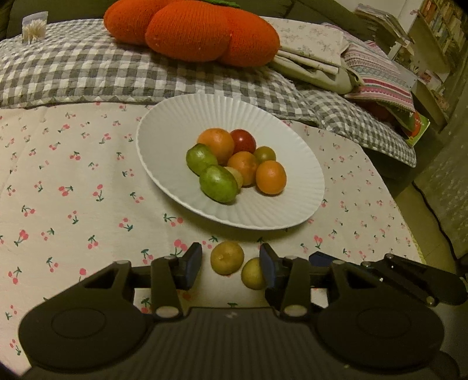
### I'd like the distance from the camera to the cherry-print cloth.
About 16.5 centimetres.

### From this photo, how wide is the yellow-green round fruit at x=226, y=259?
About 2.7 centimetres.

